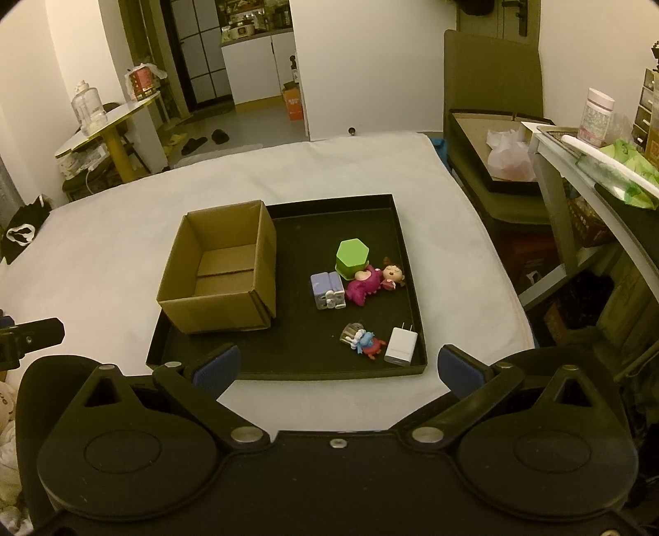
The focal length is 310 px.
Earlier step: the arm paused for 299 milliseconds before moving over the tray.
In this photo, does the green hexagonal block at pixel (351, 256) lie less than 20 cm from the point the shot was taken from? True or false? false
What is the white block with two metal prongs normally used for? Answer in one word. Charging
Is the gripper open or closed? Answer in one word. Open
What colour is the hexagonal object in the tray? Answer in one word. Green
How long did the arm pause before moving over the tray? The arm paused for 299 milliseconds.
